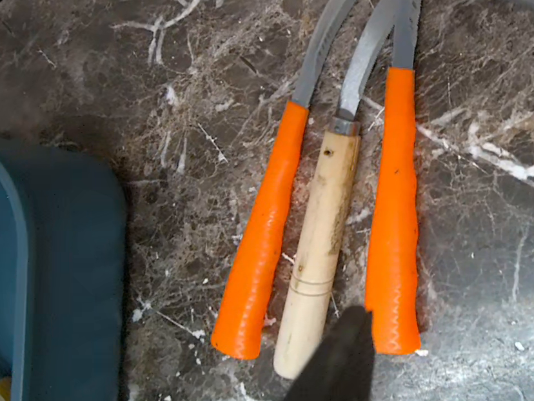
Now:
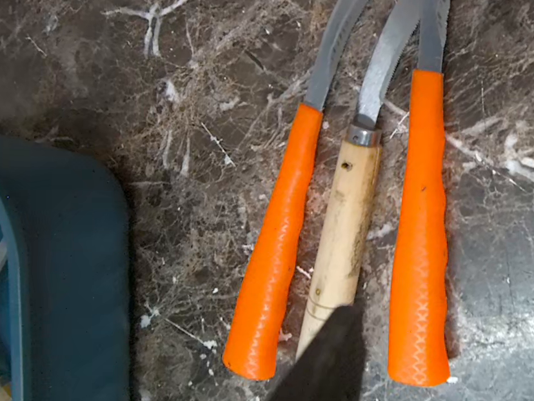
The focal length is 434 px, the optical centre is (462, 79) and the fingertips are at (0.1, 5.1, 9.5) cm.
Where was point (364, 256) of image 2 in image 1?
[344, 239]
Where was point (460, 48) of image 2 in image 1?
[429, 49]
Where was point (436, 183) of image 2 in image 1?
[408, 169]
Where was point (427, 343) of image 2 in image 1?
[399, 317]
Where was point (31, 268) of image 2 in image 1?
[37, 260]
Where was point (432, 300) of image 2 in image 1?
[404, 277]
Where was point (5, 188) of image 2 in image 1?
[18, 178]
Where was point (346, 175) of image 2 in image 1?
[328, 161]
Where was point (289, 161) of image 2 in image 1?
[277, 155]
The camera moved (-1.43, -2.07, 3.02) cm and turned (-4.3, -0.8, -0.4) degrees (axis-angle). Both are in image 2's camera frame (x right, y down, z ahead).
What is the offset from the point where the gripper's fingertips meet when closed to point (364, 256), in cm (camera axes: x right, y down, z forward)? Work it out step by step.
Same point in image 1: (344, 239)
Lens distortion: small
Without the rotation = (344, 239) rotated by (4.3, 0.8, 0.4) degrees = (352, 202)
Disparity in y = 202 - 256 = -54 px
Pixels from centre = 202 - 79 = 123 px
Depth = (focal length · move down - pixels from centre · move ahead) / disparity = (434 · (-2.07) - 123 · 3.02) / (-54) = (-898.38 - 371.46) / (-54) = -1269.84 / (-54) = 23.5 cm
Right of the camera ≈ -5.3 cm
Down from the camera ≈ 9.0 cm
Offset = (right, down, depth) - fingertips = (-5.3, 9.0, 23.5) - (0.1, 5.1, 9.5) = (-5.4, 3.9, 14.0) cm
Between the fingers? no
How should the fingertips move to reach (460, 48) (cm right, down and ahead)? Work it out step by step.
Same point in image 1: (429, 49)
Lens distortion: small
Without the rotation = (429, 49) rotated by (4.3, 0.8, 0.4) degrees = (435, 16)
Disparity in y = 16 - 48 = -32 px
Pixels from centre = 16 - 79 = -63 px
Depth = (focal length · move down - pixels from centre · move ahead) / disparity = (434 · (-2.07) - (-63) · 3.02) / (-32) = (-898.38 - (-190.26)) / (-32) = -708.12 / (-32) = 22.1 cm
Right of the camera ≈ -0.1 cm
Down from the camera ≈ -1.4 cm
Offset = (right, down, depth) - fingertips = (-0.1, -1.4, 22.1) - (0.1, 5.1, 9.5) = (-0.2, -6.5, 12.6) cm
Between the fingers? no
